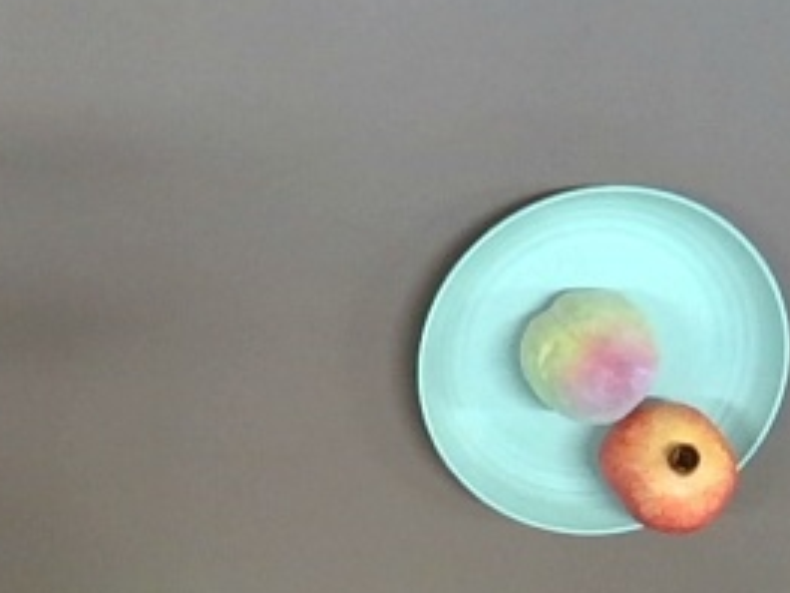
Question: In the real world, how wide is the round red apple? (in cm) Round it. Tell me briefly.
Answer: Just about 7 cm.

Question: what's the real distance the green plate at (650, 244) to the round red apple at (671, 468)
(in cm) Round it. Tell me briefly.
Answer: The distance is about 13 cm.

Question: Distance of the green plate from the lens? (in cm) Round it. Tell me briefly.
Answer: About 70 cm.

